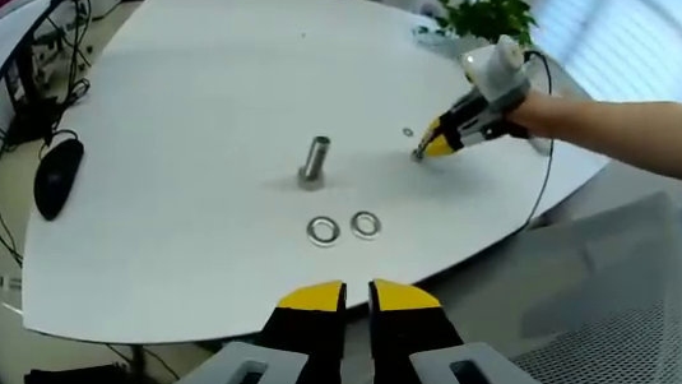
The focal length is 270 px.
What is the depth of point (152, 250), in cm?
20.0
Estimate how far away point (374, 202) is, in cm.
33.5
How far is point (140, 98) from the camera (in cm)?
31.5
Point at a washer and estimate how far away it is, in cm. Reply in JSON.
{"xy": [324, 240], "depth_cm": 27.8}
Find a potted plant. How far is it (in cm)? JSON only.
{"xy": [487, 15], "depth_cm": 78.1}
